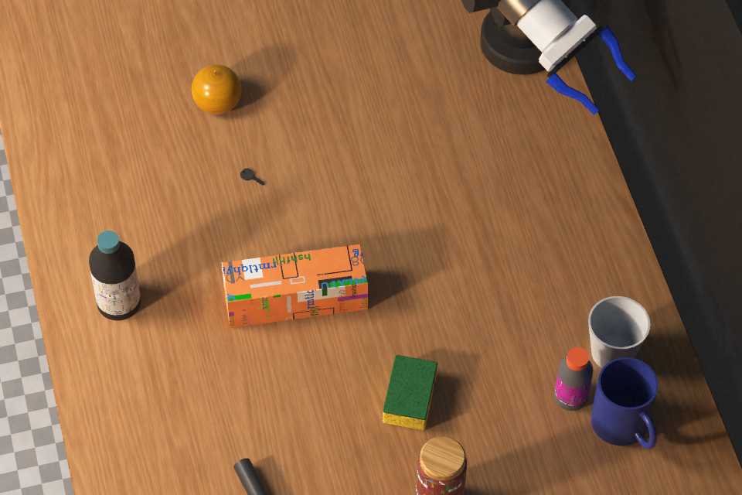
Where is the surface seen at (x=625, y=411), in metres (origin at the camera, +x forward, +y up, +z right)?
(2.779, -0.222, 0.344)

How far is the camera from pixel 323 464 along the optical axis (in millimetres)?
2838

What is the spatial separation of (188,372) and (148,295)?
145 mm

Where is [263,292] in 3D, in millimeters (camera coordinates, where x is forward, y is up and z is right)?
(2909, -64, -151)

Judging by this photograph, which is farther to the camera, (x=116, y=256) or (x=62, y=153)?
(x=62, y=153)

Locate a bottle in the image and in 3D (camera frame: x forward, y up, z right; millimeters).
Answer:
[114, 278], at (2871, -43, -357)

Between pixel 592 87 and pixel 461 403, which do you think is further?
pixel 592 87

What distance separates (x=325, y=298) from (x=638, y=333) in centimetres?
44.7

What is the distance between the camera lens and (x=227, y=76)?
3.128 m

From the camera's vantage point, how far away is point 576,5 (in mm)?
3350

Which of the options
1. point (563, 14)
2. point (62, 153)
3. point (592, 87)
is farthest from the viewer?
point (592, 87)

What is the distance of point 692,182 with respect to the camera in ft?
9.677

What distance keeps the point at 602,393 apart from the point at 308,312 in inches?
17.75

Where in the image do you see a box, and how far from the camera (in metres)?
[295,285], 2.916 metres

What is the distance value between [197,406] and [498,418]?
42.3 centimetres

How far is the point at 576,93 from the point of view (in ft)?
9.308

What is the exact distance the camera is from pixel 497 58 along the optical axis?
3204 millimetres

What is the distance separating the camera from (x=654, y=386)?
280.9 cm

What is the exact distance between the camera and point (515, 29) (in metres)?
3.172
